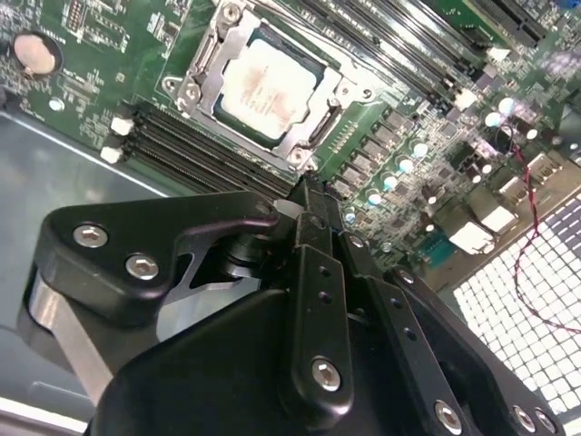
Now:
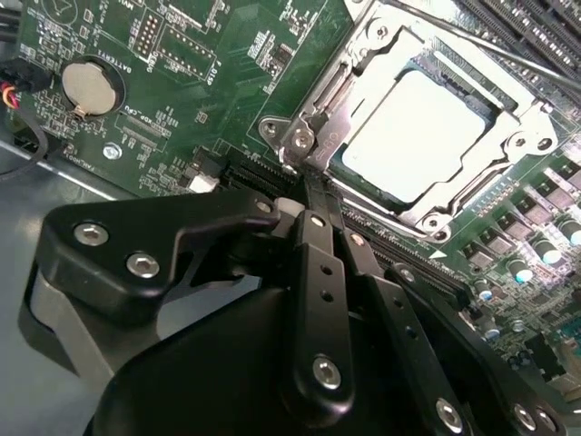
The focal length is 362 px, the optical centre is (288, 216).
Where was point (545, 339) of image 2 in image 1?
[410, 259]
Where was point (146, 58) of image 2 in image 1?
[75, 33]
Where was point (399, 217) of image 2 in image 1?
[273, 152]
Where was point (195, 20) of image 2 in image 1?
[107, 5]
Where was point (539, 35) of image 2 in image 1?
[343, 14]
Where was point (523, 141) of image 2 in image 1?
[347, 90]
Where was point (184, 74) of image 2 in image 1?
[104, 45]
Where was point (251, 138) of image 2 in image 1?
[158, 93]
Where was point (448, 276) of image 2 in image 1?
hidden
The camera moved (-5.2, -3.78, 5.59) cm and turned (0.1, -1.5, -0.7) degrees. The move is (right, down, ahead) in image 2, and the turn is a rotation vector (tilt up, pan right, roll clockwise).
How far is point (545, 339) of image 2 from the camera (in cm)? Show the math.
In image 1: (410, 259)
Lens distortion: small
Without the rotation = (410, 259) rotated by (-0.1, 1.5, 0.7) degrees = (420, 262)
Disparity in x = 420 - 545 = -125 px
Pixels from centre = 420 - 288 = 132 px
Depth = (focal length · move right - pixels from centre · move ahead) / disparity = (362 · (-5.2) - 132 · 5.59) / (-125) = (-1882.4 - 737.88) / (-125) = -2620.28 / (-125) = 21.0 cm
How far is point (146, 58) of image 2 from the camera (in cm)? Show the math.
In image 1: (75, 33)
Lens distortion: small
Without the rotation = (75, 33) rotated by (-0.1, 1.5, 0.7) degrees = (90, 34)
Disparity in x = 90 - 146 = -56 px
Pixels from centre = 90 - 288 = -198 px
Depth = (focal length · move right - pixels from centre · move ahead) / disparity = (362 · (-5.2) - (-198) · 5.59) / (-56) = (-1882.4 - (-1106.82)) / (-56) = -775.58 / (-56) = 13.8 cm
